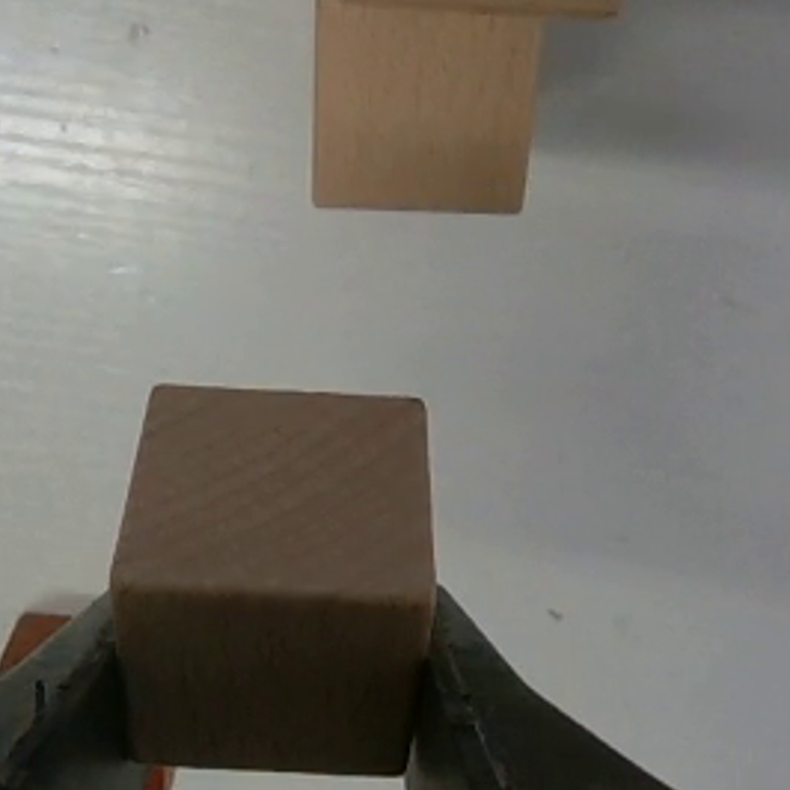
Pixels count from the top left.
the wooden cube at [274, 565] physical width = 0.031 m
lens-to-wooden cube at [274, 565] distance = 0.111 m
